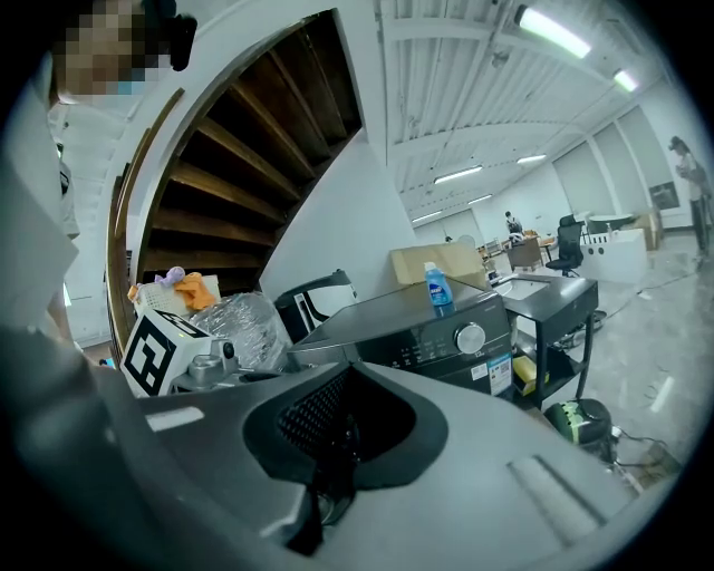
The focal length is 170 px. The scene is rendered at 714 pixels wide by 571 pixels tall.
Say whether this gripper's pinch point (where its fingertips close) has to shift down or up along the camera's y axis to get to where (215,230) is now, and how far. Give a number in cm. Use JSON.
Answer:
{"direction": "up", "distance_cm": 39.3}

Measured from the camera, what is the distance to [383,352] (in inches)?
13.48

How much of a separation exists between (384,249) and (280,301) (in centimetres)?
100.4

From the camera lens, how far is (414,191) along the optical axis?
354.8cm

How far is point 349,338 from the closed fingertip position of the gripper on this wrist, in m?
0.298

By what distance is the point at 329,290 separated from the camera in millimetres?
1096

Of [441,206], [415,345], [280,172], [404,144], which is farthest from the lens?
[441,206]

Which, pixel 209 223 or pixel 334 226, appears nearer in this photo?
pixel 209 223

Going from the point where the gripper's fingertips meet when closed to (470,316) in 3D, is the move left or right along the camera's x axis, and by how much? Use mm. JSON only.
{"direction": "right", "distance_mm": 235}

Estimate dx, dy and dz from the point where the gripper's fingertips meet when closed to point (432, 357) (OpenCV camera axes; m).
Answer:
(0.164, 0.109, 0.212)

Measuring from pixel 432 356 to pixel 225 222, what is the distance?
1.448 m

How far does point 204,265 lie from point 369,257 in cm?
134.9

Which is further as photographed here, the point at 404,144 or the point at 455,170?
the point at 455,170

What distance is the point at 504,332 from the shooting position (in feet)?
0.931

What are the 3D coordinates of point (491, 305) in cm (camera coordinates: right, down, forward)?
(27.6, 5.1, 29.2)

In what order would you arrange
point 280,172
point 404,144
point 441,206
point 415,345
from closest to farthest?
point 415,345 < point 280,172 < point 404,144 < point 441,206

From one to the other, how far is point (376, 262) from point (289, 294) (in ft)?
2.715

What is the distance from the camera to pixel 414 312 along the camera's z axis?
1.334 feet

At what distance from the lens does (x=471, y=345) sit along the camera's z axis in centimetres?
28.7

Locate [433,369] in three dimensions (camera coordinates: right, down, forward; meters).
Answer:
(0.162, 0.191, 0.318)

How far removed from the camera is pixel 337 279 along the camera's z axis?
1.161 meters

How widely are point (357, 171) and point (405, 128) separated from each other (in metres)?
1.046

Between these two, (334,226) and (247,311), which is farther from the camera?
(334,226)

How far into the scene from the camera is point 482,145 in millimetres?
2112

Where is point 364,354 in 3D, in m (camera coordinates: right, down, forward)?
(0.015, 0.162, 0.352)

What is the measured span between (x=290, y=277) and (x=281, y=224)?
0.519 meters

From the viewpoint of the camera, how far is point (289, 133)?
3.221 ft
